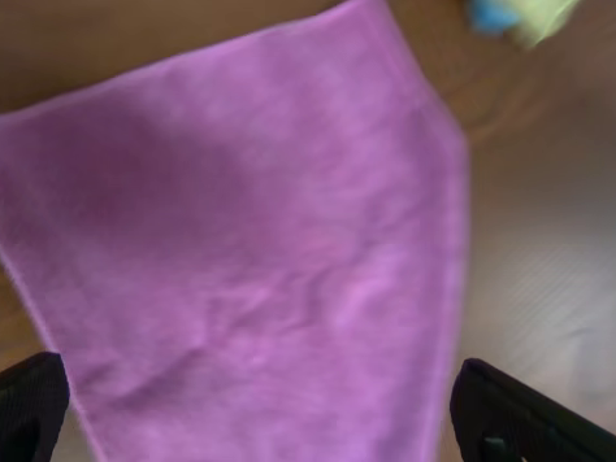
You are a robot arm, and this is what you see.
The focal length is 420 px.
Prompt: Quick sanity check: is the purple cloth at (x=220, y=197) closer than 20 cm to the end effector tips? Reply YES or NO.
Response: YES

